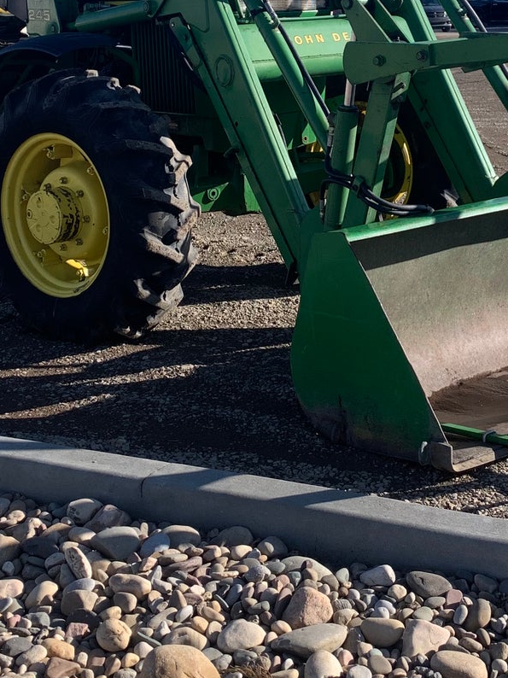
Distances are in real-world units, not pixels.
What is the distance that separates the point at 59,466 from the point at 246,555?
0.75m

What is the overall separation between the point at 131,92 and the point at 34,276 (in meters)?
1.03

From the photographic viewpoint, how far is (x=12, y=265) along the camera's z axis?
5.90m

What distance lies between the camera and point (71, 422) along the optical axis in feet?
15.9

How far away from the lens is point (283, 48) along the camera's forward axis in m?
5.17

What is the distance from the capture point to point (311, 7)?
20.9 ft

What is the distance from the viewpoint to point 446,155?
5.85 metres

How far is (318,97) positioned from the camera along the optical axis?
510 centimetres

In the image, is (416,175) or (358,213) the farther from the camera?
(416,175)

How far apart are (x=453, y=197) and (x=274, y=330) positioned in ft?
3.62

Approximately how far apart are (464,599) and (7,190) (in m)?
3.42

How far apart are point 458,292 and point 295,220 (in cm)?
73

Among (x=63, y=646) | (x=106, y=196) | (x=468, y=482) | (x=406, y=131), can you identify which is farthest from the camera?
(x=406, y=131)

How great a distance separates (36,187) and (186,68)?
1038 millimetres

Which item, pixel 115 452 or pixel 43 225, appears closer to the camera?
pixel 115 452

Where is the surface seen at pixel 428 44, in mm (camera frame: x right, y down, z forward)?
(575, -969, 3963)

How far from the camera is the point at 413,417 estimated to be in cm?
395

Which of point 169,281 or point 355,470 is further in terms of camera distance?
point 169,281

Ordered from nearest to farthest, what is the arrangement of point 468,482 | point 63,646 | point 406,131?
point 63,646 < point 468,482 < point 406,131

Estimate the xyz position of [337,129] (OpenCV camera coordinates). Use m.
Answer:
(0.31, -0.77, 4.45)

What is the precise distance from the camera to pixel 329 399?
425 cm

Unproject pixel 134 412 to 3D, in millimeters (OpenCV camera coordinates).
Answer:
(-462, 275, 4894)

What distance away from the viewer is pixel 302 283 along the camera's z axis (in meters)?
4.17
